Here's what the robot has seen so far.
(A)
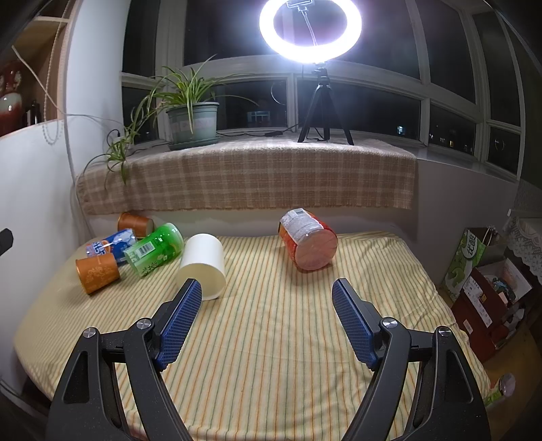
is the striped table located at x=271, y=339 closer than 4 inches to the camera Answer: No.
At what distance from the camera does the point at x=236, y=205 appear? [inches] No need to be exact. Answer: About 18 inches.
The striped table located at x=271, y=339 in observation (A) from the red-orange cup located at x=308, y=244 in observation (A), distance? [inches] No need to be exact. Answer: About 6 inches.
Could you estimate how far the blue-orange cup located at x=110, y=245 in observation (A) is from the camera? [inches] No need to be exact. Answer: About 13 inches.
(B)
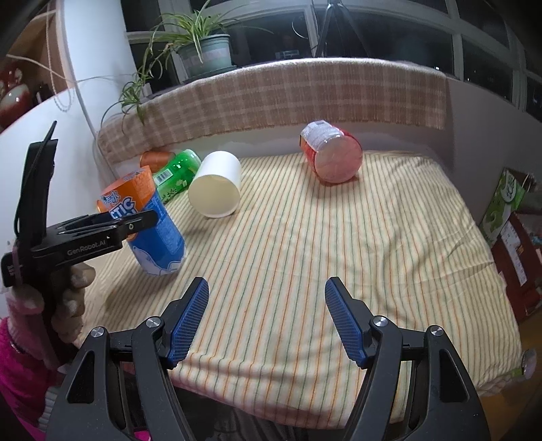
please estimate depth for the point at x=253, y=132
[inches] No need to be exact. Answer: About 16 inches.
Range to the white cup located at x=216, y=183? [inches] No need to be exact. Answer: About 11 inches.
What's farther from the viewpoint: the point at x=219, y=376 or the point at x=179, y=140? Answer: The point at x=179, y=140.
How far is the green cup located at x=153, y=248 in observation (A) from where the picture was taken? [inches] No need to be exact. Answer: About 14 inches.
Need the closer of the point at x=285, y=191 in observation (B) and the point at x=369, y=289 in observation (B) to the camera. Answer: The point at x=369, y=289 in observation (B).
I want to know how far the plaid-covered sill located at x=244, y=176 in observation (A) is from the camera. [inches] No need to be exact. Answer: About 16 inches.
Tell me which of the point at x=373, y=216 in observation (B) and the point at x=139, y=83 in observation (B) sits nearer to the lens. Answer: The point at x=373, y=216 in observation (B).
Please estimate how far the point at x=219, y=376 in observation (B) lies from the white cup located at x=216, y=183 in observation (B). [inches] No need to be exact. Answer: About 9 inches.
